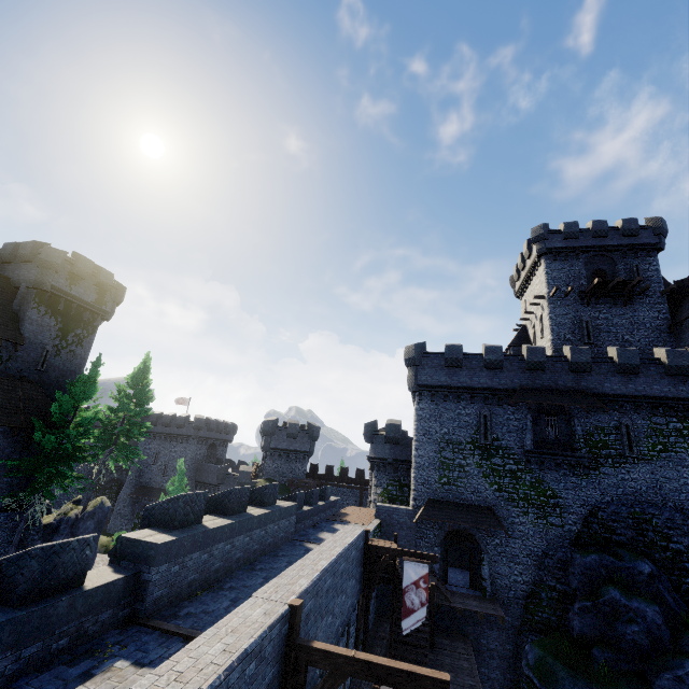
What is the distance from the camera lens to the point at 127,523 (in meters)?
49.8

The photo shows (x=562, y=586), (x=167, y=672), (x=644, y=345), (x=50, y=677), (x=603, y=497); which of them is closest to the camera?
(x=167, y=672)

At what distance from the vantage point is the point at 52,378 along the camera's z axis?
1153 inches

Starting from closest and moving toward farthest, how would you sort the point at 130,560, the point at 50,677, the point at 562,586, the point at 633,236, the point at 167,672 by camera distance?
the point at 167,672 → the point at 50,677 → the point at 130,560 → the point at 562,586 → the point at 633,236

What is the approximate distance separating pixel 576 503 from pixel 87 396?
35.4 metres

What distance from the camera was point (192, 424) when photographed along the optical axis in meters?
52.7

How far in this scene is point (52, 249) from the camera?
28547mm

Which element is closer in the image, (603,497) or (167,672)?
(167,672)

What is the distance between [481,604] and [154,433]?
1972 inches

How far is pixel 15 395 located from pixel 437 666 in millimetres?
32415

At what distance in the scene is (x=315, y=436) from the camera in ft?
140

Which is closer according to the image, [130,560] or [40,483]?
[130,560]

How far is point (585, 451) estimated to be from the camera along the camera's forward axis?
79.4 ft

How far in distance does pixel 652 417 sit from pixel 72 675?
105 feet

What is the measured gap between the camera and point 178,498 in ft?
33.9

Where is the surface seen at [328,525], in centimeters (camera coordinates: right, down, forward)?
(-98, 1137, 2159)

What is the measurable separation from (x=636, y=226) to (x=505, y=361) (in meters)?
20.9

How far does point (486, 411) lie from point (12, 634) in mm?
26476

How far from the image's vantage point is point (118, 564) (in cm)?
873

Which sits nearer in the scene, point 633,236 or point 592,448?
point 592,448

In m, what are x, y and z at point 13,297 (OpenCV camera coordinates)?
(-27.00, -3.82, 28.09)

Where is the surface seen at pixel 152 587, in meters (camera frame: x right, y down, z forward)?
(-4.73, 5.97, 8.48)

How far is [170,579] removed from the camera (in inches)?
357
